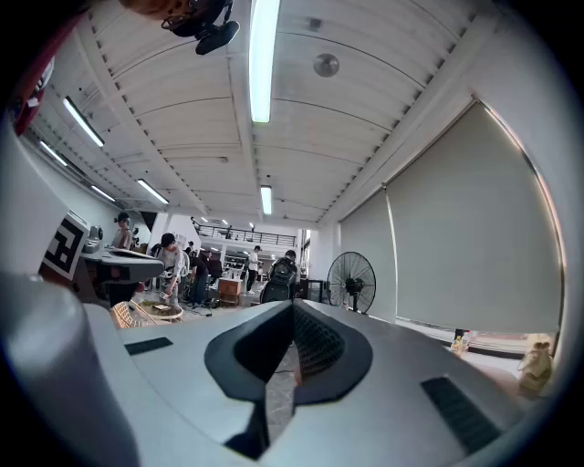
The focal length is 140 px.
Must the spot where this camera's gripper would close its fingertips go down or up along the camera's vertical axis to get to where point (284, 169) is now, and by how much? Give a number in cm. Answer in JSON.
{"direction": "up", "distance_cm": 120.8}

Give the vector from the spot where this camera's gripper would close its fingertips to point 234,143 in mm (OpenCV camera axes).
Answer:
(-901, -1422, 1726)

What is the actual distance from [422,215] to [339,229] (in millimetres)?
2344

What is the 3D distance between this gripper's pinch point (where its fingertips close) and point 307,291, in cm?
252.2

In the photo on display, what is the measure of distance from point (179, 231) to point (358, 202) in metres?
5.976

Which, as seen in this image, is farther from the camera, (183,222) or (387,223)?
(183,222)

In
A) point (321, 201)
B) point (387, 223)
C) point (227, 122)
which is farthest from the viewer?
point (321, 201)

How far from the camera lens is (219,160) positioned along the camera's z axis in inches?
86.00

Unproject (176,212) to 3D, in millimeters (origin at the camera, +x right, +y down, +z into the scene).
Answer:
(-3981, -672, 3844)

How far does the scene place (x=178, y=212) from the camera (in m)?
3.857

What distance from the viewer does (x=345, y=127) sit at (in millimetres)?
1495

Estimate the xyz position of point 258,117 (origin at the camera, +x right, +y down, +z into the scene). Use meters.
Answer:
(-0.342, -1.127, 1.103)

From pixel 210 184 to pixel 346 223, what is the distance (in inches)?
135.16

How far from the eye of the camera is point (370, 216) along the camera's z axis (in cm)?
232.7

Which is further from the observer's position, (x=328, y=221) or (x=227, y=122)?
(x=328, y=221)

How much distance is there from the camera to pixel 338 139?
5.571ft

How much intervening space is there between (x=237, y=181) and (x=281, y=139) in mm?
1458

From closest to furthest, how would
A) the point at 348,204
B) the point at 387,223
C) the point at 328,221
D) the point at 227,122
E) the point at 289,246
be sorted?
the point at 227,122
the point at 387,223
the point at 348,204
the point at 328,221
the point at 289,246

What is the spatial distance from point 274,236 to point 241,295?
7.926ft

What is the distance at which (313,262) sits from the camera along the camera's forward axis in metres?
4.565

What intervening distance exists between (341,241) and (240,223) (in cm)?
378.6

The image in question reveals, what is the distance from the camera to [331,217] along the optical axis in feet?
12.115

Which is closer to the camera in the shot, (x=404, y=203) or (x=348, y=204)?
(x=404, y=203)

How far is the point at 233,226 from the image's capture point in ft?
17.131

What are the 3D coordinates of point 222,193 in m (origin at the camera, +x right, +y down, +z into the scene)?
(-1.854, -0.988, 3.286)

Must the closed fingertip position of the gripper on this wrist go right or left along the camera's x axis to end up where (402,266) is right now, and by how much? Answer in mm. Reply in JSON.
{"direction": "right", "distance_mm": 1438}

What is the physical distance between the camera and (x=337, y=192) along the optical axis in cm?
299.6
